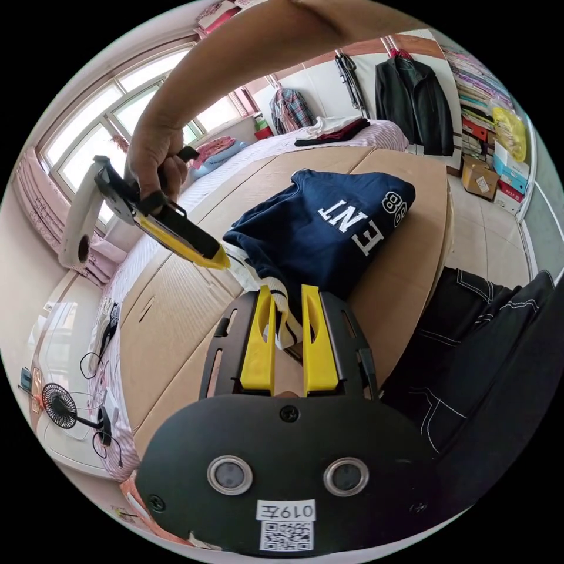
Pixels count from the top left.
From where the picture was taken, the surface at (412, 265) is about 23 cm away.
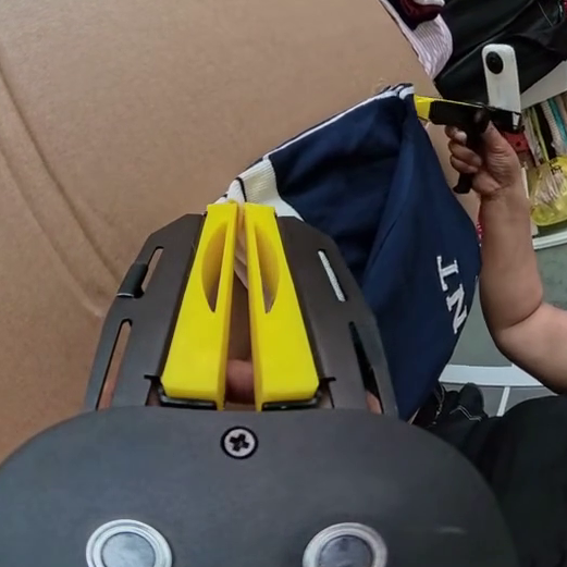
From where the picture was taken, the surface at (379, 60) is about 45 cm away.
